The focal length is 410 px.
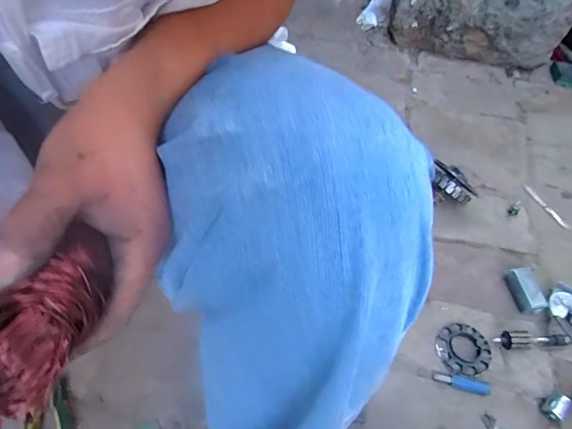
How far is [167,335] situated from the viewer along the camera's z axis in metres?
0.587

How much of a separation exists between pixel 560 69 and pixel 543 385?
842 millimetres

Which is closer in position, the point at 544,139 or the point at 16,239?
the point at 16,239

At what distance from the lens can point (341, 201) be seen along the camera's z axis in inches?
6.15

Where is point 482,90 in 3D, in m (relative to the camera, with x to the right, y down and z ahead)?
(0.480, -0.303, 1.008)

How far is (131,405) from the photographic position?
546 mm

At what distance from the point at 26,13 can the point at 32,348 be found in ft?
0.506

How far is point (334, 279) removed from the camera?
0.535 feet

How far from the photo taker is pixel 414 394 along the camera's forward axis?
1.858ft

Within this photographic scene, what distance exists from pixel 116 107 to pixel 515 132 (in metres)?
0.924

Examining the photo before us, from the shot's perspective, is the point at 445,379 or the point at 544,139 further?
the point at 544,139

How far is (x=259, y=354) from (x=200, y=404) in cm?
39.8

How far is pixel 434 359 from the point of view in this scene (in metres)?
0.589

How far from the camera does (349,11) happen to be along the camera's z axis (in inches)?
47.93

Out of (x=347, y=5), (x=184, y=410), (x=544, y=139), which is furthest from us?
(x=347, y=5)

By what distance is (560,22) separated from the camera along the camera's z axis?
935 mm

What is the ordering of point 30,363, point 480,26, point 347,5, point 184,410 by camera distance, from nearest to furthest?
point 30,363, point 184,410, point 480,26, point 347,5

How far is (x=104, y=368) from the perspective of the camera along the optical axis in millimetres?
570

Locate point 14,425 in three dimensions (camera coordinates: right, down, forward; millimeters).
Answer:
(-346, 269, 525)

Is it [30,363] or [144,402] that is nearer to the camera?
[30,363]

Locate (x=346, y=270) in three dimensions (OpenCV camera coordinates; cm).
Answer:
(2.4, 2.2, 16.2)

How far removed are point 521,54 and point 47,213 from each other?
1.090 m

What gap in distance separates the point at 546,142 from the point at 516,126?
0.259 ft
